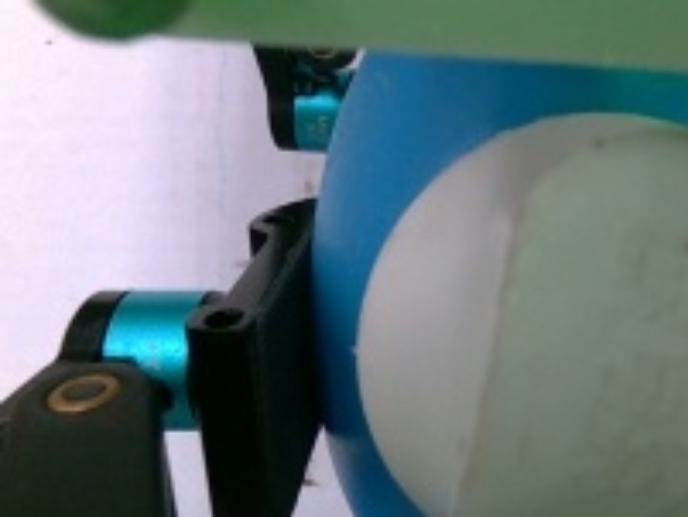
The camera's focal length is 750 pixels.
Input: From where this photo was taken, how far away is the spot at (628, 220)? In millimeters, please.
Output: Roughly 60 mm from the viewpoint.
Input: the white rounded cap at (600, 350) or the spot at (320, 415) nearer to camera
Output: The white rounded cap at (600, 350) is nearer.
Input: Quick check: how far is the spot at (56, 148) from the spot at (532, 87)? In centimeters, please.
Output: They're about 32.2 cm apart.
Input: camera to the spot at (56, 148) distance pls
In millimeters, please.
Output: Roughly 359 mm.
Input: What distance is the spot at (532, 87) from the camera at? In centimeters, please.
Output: The depth is 7.3 cm.
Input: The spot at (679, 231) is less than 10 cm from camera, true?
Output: Yes.
